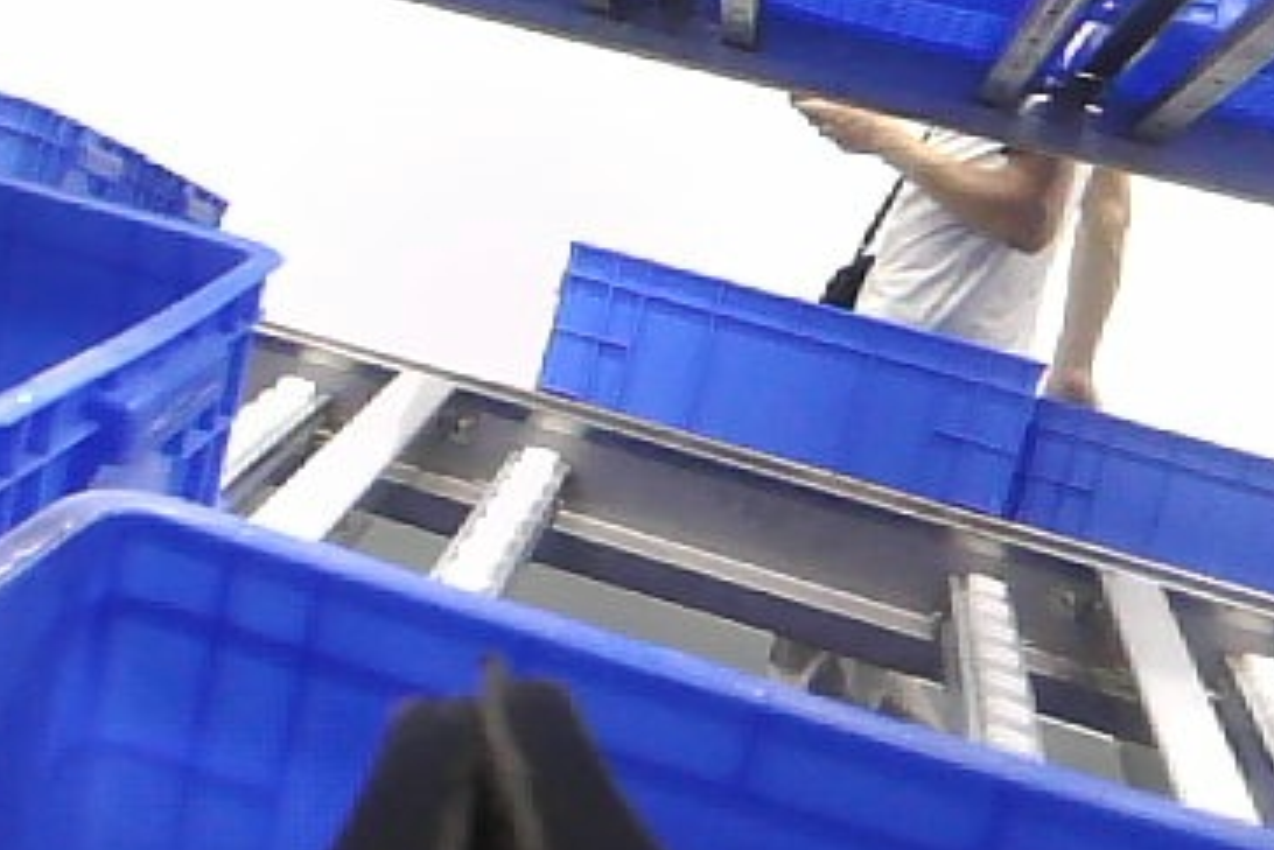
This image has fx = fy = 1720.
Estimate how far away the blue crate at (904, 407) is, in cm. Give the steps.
Actual span ≈ 42.6 cm
Edge pixels: (558, 314), (1024, 439)
Span in pixels = √((1024 − 558)² + (439 − 314)²) = 482 px
Distance from the camera = focal length × actual span ÷ span in pixels = 1720 × 42.6 ÷ 482 = 152.0 cm
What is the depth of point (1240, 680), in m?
1.097
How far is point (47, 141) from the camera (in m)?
1.583
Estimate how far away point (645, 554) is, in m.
1.170
